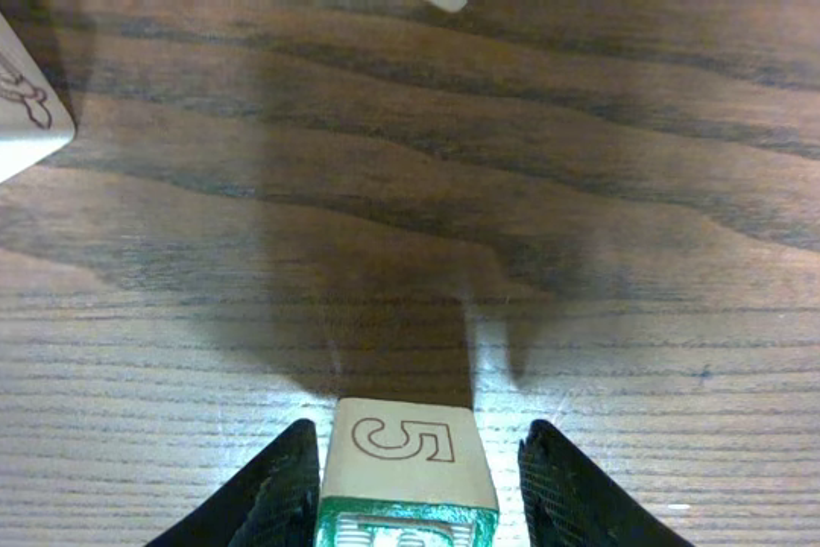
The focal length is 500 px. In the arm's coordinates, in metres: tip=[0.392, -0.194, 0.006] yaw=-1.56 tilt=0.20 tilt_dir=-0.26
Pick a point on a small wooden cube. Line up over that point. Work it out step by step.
Small wooden cube: pixel (412, 445)
Spot straight below the gripper: (411, 448)
Gap right in the picture ≈ 0.000 m
Gap up in the picture ≈ 0.001 m
Picture right, in the arm's axes = (cos(yaw), sin(yaw)) = (cos(-1.56), sin(-1.56)) = (0.011, -1.000)
Picture up, in the arm's axes = (-sin(yaw), cos(yaw)) = (1.000, 0.011)
Move = gap right × picture right + gap up × picture up = 0.000 × (0.011, -1.000) + 0.001 × (1.000, 0.011) = (0.001, 0.000) m
New position = tip + move = (0.392, -0.194) + (0.001, 0.000) = (0.393, -0.194) m
Distance to move = √(0.001² + 0.000²) = 0.001 m
Lined up already (within 0.02 m)? 0.001 < 0.02, so yes
